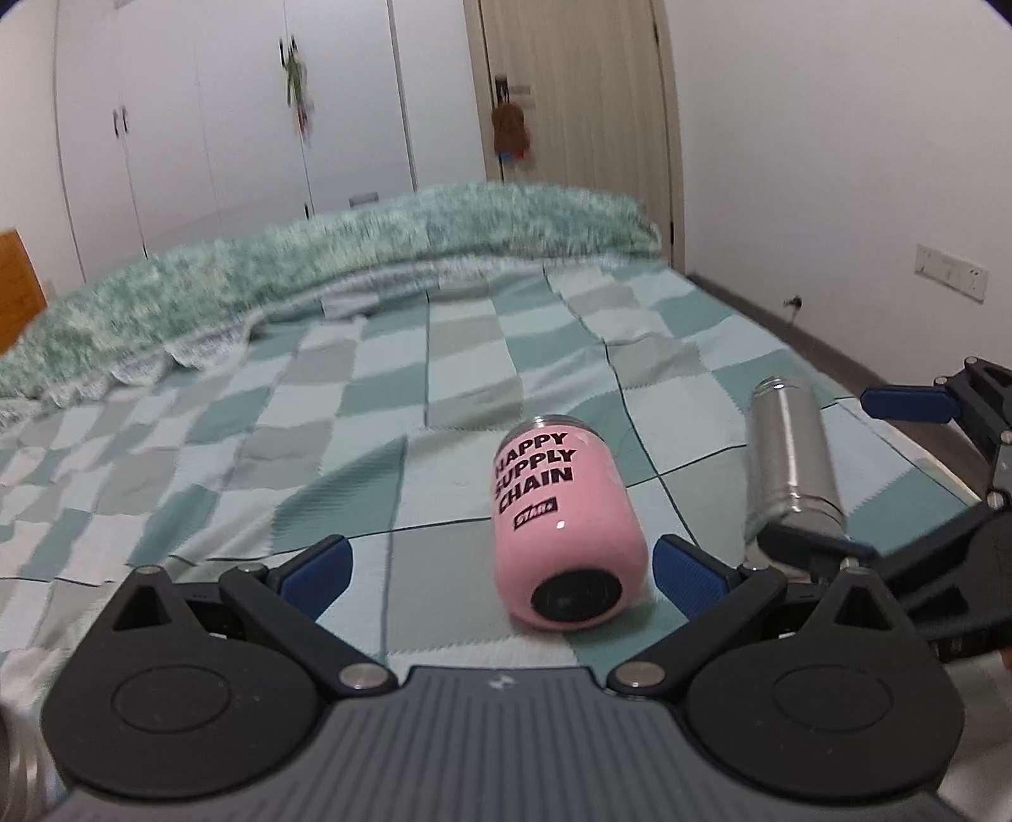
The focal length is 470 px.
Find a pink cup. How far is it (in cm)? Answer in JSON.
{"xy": [567, 525], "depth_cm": 21.8}
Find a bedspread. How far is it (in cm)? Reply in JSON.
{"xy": [317, 443], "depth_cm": 43.9}
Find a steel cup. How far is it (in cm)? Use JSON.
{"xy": [791, 468], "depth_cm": 24.3}
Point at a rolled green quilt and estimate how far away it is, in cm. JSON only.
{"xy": [317, 266], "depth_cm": 77.1}
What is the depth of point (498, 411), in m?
0.429
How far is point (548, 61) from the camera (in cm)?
157.8
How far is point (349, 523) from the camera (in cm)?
33.4
